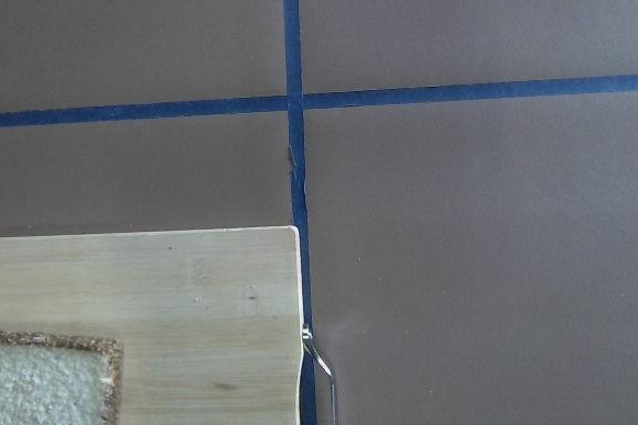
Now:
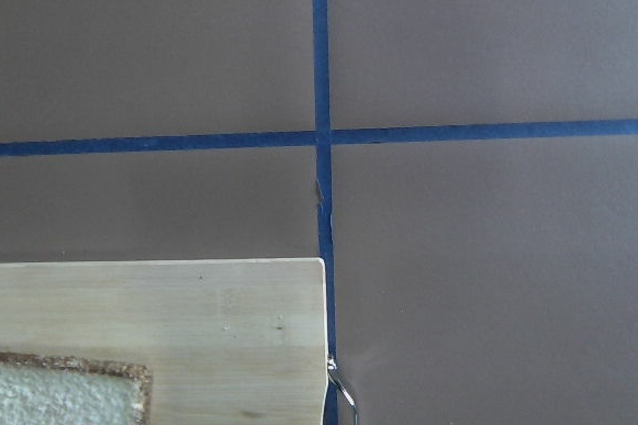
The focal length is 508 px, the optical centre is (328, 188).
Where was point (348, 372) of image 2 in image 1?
[324, 342]
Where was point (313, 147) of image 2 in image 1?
[285, 112]
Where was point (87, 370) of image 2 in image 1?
[53, 345]
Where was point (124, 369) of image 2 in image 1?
[92, 343]
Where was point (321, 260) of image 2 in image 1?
[294, 228]
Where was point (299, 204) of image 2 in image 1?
[271, 171]
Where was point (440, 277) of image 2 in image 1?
[418, 243]
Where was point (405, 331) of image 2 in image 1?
[383, 299]
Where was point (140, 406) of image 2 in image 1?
[109, 381]
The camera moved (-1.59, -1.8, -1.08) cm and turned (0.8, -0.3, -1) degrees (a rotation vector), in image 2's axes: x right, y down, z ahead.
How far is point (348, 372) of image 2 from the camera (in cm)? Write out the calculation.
In image 1: (324, 342)
Lens distortion: small
With the camera's turn undone = (324, 342) rotated by (-0.8, 0.3, 1) degrees = (324, 350)
Shift in x = 324 − 348 = -24 px
Pixels from centre = 324 − 328 = -4 px
Depth = (focal length × move right − pixels from centre × move ahead) / shift = (508 × (-1.59) − (-4) × (-1.08)) / (-24) = (-807.72 − 4.32) / (-24) = -812.04 / (-24) = 33.8 cm
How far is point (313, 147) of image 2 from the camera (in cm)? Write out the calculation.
In image 1: (285, 112)
Lens distortion: small
With the camera's turn undone = (285, 112) rotated by (-0.8, 0.3, 1) degrees = (289, 119)
Shift in y = 119 − 147 = -28 px
Pixels from centre = 119 − 188 = -69 px
Depth = (focal length × move down − pixels from centre × move ahead) / shift = (508 × (-1.8) − (-69) × (-1.08)) / (-28) = (-914.4 − 74.52) / (-28) = -988.92 / (-28) = 35.3 cm
